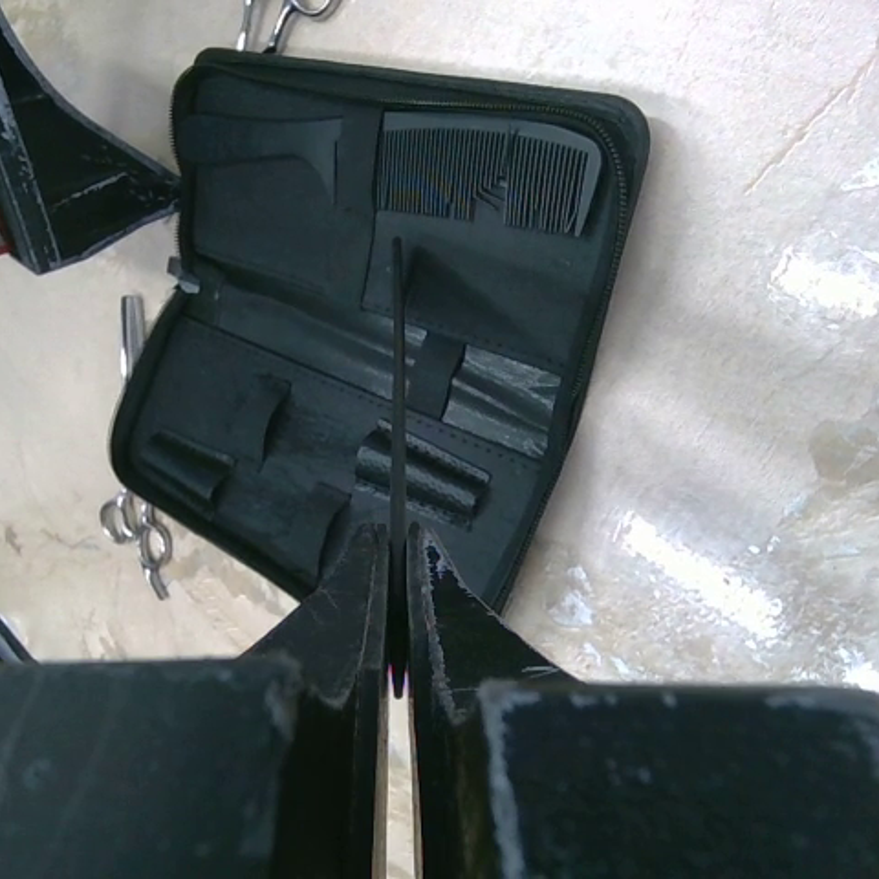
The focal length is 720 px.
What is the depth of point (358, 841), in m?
0.065
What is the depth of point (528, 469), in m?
0.261
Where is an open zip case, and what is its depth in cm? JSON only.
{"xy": [266, 367], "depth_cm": 32.4}
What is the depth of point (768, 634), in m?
0.232
